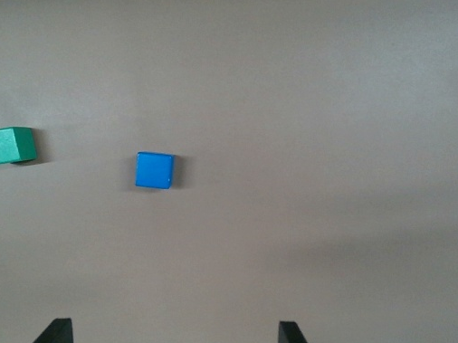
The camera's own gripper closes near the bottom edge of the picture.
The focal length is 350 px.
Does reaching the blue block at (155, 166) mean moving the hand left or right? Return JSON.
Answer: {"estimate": "left"}
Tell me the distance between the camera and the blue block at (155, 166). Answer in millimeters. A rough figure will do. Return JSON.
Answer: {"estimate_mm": 510}
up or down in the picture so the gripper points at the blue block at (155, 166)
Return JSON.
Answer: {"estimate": "up"}
